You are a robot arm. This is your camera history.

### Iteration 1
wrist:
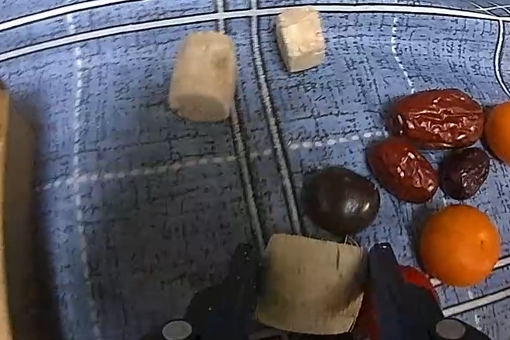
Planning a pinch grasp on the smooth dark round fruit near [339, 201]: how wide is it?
Approximately 3.0 cm

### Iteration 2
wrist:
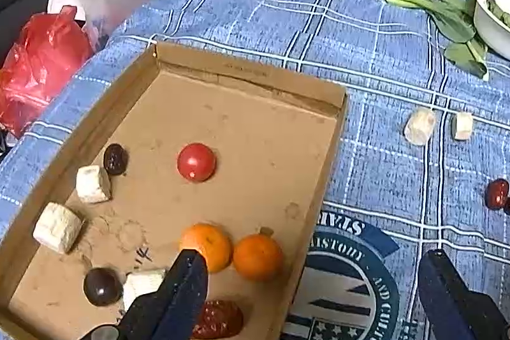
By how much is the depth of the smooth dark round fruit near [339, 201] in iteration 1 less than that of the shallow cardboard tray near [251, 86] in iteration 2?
23.5 cm
